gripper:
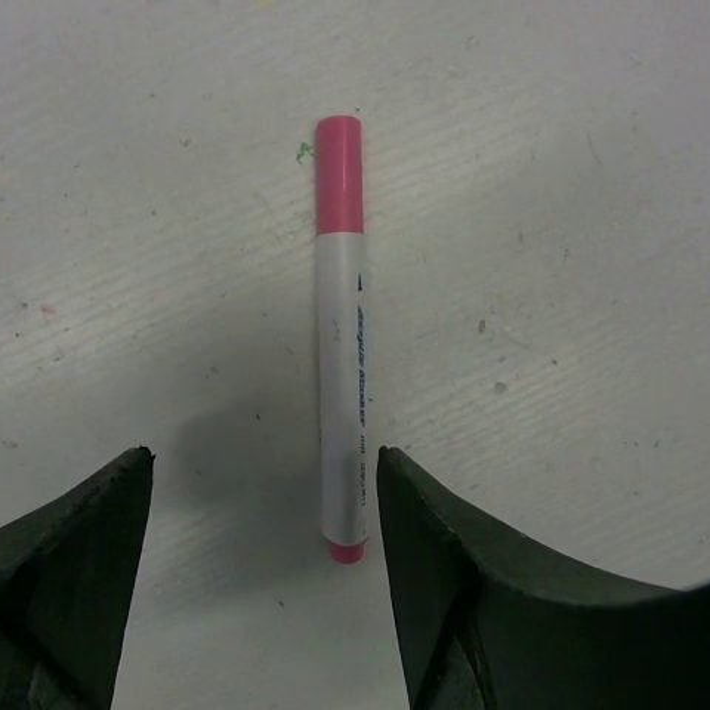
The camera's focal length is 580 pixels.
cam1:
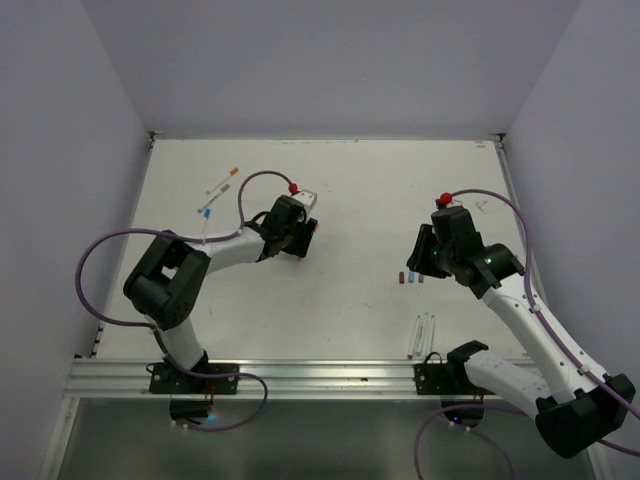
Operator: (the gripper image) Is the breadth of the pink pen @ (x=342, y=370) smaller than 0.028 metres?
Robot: yes
